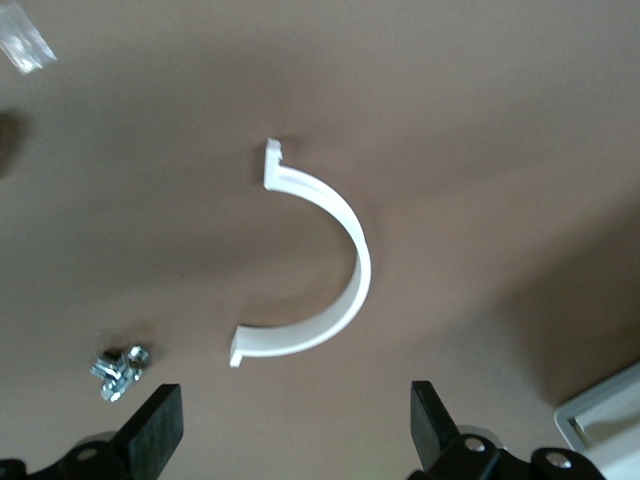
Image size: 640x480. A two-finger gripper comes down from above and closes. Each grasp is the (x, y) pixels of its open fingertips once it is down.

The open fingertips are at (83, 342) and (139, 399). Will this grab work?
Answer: Yes

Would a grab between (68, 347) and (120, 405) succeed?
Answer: No

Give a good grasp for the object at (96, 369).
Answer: [[91, 352], [139, 384]]

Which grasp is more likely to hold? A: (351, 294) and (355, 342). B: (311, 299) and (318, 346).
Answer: B

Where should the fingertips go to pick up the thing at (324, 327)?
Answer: [[340, 277], [378, 283]]

